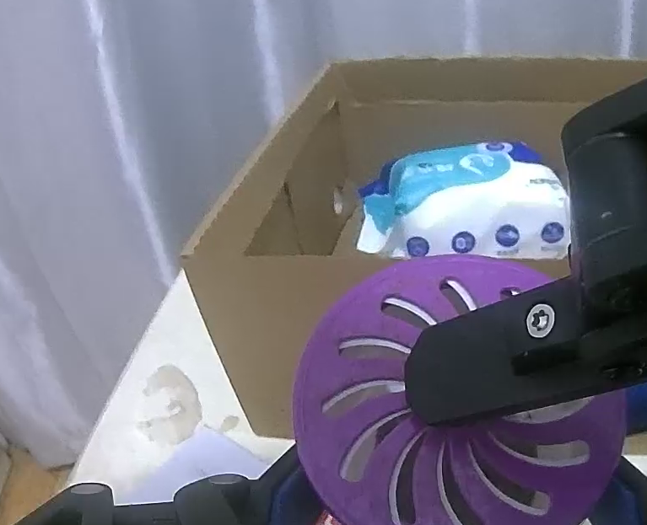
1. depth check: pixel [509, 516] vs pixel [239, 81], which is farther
Pixel [239, 81] is the more distant one.
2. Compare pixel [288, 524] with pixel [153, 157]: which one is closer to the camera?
Pixel [288, 524] is in front.
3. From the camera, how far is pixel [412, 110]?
Looks like 16.7 inches.
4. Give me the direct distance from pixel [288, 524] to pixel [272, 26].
Around 21.5 inches.
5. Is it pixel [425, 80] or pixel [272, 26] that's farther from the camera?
Pixel [272, 26].
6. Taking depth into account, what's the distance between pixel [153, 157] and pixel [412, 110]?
I get 12.7 inches.
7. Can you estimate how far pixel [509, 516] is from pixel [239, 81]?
22.8 inches
